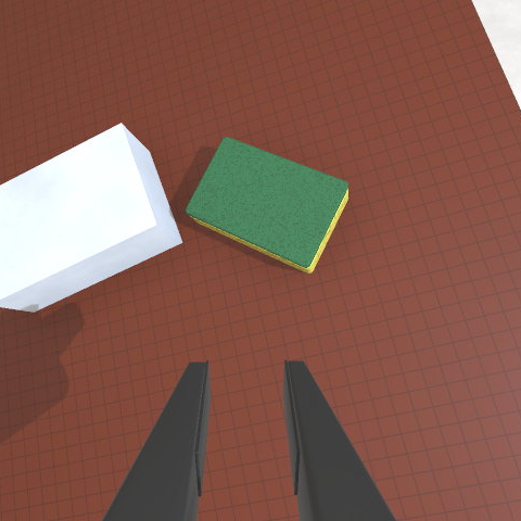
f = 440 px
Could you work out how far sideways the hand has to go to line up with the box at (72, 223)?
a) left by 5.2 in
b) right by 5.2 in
a

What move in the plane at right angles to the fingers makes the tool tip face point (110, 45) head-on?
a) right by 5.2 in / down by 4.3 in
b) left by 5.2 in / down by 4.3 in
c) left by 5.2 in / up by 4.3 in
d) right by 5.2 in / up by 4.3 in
c

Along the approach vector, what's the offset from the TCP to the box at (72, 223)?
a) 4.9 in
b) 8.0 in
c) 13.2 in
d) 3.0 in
b

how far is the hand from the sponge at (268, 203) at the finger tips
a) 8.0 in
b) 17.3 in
a

